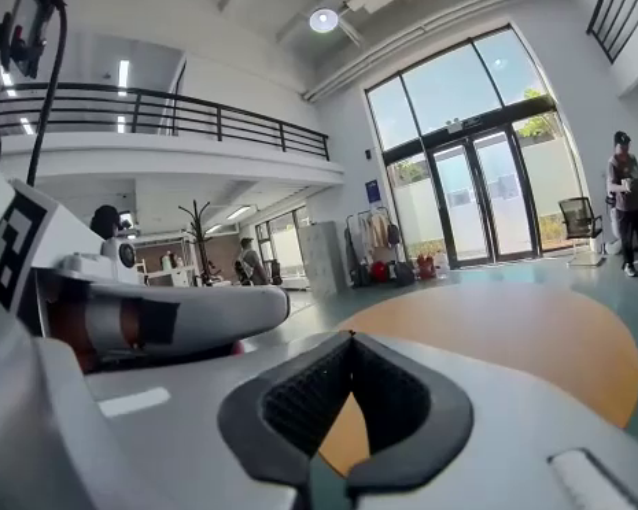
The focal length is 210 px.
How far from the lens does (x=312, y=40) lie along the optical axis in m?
3.249

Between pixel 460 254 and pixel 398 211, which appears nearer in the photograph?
pixel 460 254

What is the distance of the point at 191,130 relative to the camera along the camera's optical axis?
2538mm

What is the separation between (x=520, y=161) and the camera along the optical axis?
7.086 feet

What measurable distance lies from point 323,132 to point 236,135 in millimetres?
2180

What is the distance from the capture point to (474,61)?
210.0cm

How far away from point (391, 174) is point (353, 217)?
46.85 inches

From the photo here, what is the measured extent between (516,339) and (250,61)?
519.0 centimetres

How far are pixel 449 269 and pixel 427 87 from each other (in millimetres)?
3515

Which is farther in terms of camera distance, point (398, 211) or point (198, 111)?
point (398, 211)

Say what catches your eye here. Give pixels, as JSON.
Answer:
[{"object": "person", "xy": [624, 214]}]

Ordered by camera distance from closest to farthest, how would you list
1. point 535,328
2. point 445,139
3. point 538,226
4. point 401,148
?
point 535,328 → point 538,226 → point 445,139 → point 401,148

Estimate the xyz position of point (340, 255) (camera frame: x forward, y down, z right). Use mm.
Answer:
(4773, 19, 500)

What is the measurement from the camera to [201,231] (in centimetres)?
173.7

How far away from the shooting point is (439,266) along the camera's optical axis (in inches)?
125.62

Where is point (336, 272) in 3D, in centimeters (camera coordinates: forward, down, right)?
(467.2, 38.9, 39.4)

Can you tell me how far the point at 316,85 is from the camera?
4.062 metres

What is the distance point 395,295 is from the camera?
119.57 inches
